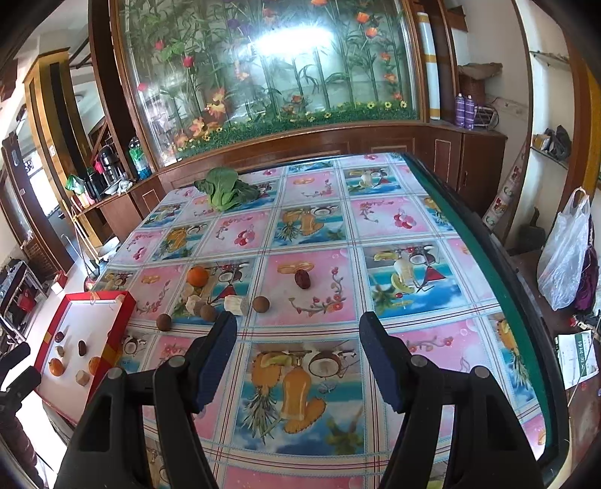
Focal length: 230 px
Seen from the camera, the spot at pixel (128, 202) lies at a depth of 49.7 inches.
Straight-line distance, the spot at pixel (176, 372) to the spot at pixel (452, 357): 9.7 inches.
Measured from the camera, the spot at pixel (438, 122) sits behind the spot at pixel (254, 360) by 33.5 inches.
